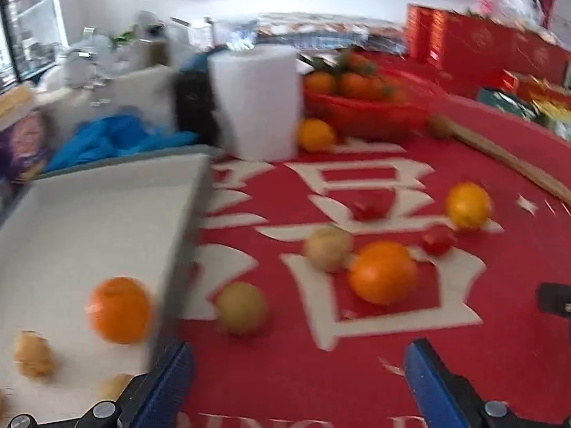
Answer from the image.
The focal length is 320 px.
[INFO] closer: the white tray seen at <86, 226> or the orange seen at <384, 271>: orange
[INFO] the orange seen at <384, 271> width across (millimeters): 35
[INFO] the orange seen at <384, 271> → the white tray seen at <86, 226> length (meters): 0.24
